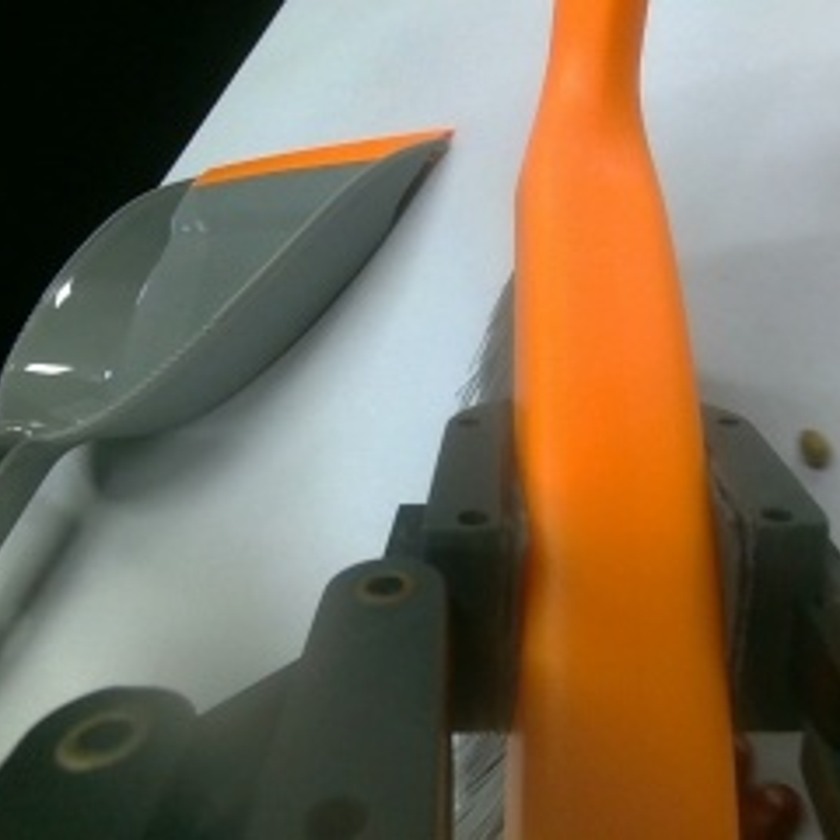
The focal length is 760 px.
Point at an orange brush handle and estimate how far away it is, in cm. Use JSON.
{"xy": [621, 750], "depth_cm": 6.9}
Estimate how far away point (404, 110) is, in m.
0.28
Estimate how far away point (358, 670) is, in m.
0.06
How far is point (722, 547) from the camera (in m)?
0.08
